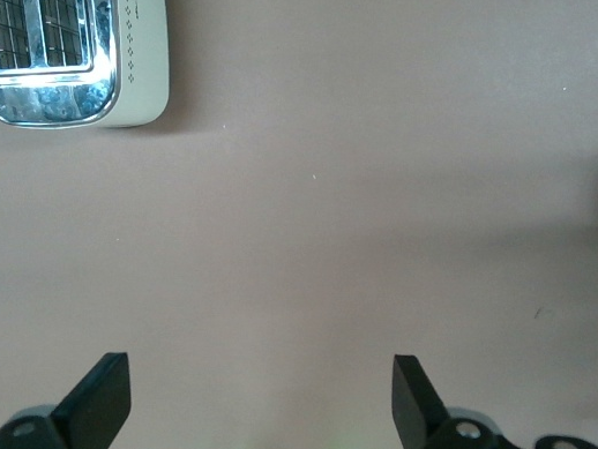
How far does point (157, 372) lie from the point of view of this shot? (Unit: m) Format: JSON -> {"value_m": 0.691}
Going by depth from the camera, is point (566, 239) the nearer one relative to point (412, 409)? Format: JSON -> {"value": false}
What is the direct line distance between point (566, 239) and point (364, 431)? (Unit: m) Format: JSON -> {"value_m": 0.409}
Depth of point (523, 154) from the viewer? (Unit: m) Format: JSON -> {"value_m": 0.595}
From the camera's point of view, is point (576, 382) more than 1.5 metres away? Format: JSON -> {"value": false}
